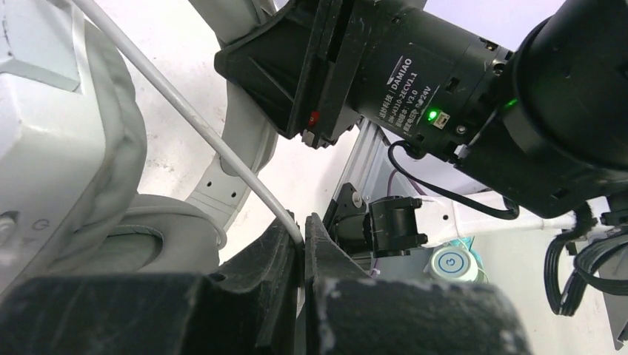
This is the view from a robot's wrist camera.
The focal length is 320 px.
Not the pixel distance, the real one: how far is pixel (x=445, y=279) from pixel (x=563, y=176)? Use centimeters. 61.4 cm.
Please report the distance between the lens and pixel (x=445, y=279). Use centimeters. 66.9 cm.
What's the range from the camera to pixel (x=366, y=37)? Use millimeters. 130 mm.
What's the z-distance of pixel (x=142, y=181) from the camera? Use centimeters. 31.6 cm.
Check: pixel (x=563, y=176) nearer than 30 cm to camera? Yes.
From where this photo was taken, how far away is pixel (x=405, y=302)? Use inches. 1.3 in.
